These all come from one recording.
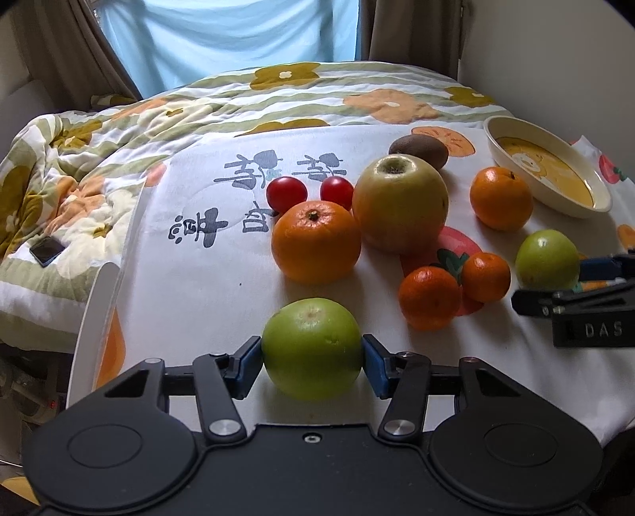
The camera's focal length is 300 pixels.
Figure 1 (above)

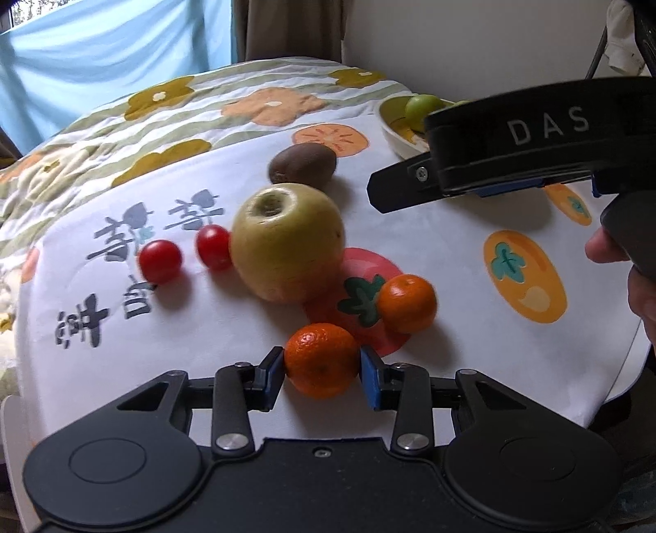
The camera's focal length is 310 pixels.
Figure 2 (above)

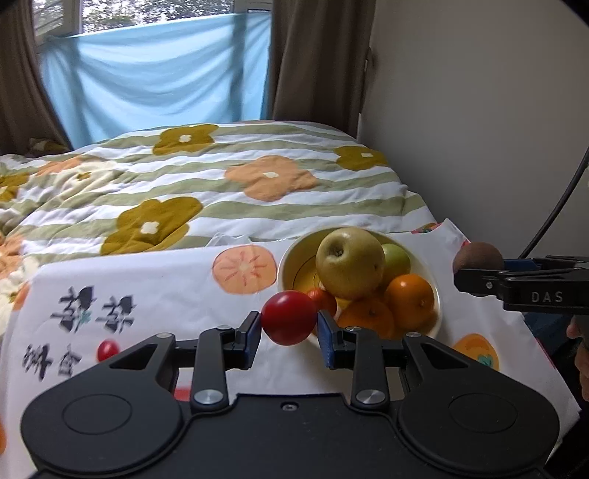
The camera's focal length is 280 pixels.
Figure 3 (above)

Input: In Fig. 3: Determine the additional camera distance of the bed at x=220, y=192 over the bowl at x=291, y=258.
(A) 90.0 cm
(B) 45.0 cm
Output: (B)
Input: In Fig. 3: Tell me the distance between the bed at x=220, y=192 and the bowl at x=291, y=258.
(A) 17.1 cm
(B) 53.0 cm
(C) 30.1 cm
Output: (B)
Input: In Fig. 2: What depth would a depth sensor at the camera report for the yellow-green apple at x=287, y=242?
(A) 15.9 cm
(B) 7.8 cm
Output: (A)
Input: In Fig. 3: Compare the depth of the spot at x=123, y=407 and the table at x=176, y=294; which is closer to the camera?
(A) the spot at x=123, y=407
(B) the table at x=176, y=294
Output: (A)
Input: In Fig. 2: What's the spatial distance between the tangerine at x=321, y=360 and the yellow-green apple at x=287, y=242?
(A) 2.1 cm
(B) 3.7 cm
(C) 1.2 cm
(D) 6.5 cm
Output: (D)
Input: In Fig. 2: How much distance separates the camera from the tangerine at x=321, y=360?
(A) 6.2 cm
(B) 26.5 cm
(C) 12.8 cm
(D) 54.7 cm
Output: (C)
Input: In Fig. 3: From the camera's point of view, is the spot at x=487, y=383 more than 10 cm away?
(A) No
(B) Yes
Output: (A)
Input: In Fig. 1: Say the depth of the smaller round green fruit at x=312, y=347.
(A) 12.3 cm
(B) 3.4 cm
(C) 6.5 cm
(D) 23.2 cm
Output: (A)
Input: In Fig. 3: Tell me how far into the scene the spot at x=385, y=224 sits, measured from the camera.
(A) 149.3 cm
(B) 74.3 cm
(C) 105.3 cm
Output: (B)
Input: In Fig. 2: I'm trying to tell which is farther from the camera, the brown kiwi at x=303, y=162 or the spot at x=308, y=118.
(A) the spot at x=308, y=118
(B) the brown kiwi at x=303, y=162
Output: (A)
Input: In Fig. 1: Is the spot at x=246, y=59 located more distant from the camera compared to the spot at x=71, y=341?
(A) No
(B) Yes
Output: (B)
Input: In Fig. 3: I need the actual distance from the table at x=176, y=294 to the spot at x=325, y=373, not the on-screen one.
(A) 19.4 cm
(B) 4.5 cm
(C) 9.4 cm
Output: (A)
